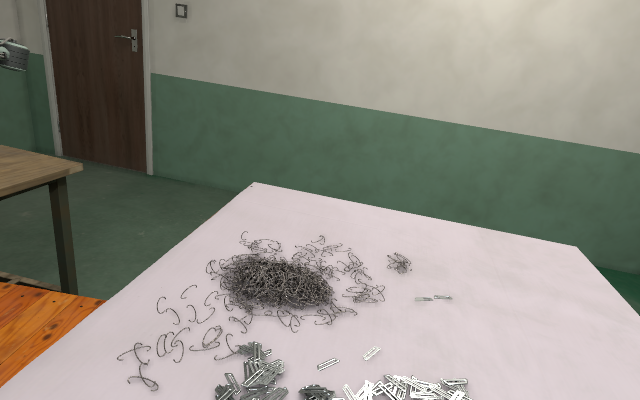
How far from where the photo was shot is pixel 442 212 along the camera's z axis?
2777 millimetres

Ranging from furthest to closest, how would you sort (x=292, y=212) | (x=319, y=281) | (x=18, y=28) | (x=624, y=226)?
(x=18, y=28) > (x=624, y=226) > (x=292, y=212) > (x=319, y=281)

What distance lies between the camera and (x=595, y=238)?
8.606ft

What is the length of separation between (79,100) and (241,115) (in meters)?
1.360

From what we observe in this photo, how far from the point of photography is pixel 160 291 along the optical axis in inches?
23.95

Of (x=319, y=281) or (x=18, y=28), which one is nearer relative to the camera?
(x=319, y=281)

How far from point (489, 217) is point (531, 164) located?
444mm

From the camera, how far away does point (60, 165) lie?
1.048m

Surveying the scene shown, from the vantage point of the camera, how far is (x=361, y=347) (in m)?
0.553

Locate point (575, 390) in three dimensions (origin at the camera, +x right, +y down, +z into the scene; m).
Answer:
(0.351, 0.261, 0.532)

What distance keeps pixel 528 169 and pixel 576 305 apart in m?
2.071

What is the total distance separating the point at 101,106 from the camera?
3.046m

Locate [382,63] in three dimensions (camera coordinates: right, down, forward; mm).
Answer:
(407, -889, 2524)

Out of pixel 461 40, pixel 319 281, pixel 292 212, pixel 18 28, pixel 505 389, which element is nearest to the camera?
pixel 505 389

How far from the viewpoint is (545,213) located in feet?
8.642

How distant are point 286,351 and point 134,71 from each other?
2957mm

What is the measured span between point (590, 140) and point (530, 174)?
389mm

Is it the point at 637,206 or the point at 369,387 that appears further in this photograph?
the point at 637,206

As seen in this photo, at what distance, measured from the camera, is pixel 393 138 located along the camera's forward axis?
2670 mm

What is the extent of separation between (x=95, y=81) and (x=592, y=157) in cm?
355.7

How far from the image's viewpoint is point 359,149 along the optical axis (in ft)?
9.003

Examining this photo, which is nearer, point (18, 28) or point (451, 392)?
point (451, 392)

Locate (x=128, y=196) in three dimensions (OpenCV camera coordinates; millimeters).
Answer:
(-1340, -24, 2711)
